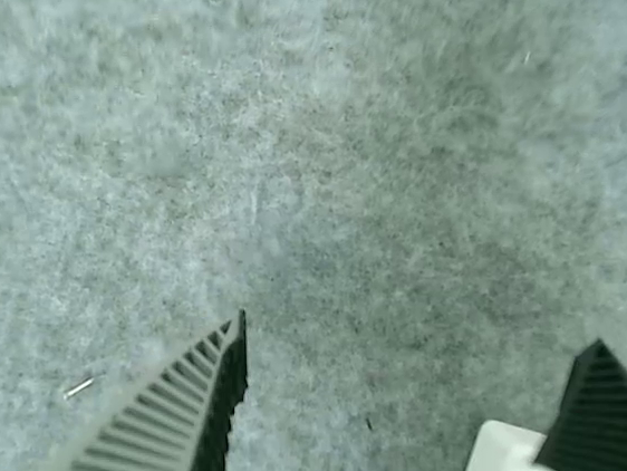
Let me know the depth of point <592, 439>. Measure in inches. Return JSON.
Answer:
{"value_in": 3.0}
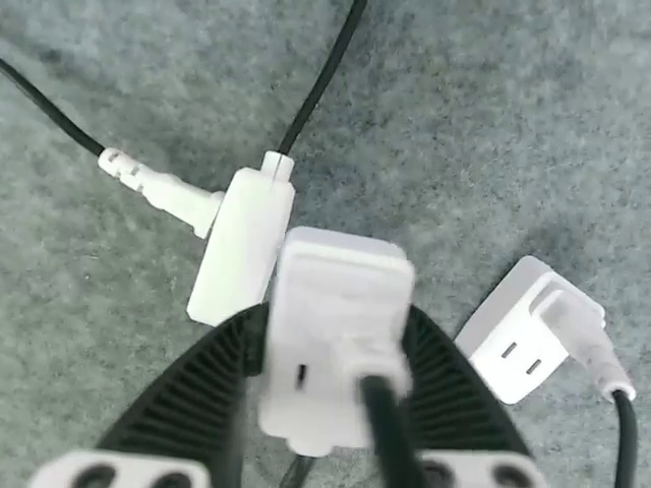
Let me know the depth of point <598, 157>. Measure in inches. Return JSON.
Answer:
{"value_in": 6.5}
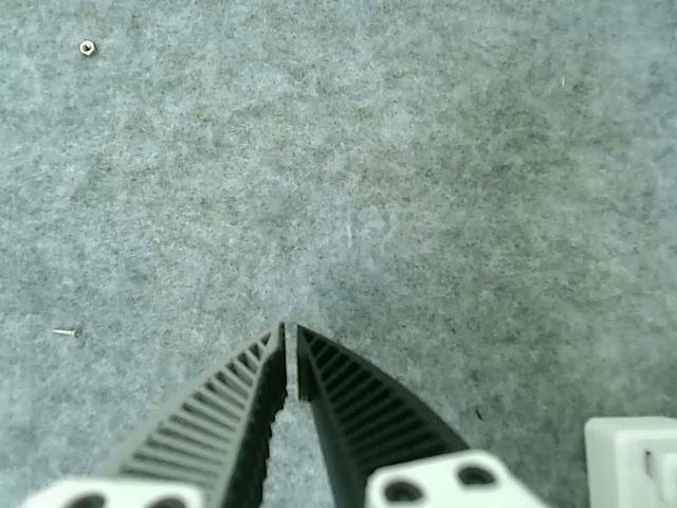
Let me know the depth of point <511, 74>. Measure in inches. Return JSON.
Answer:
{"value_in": 6.9}
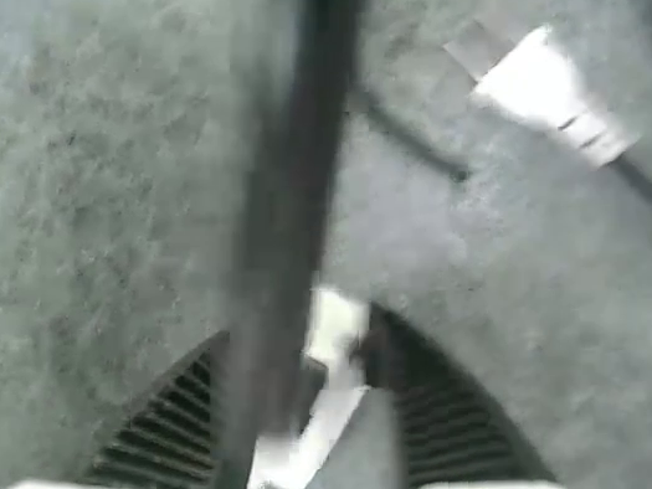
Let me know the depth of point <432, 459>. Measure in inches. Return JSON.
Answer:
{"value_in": 3.4}
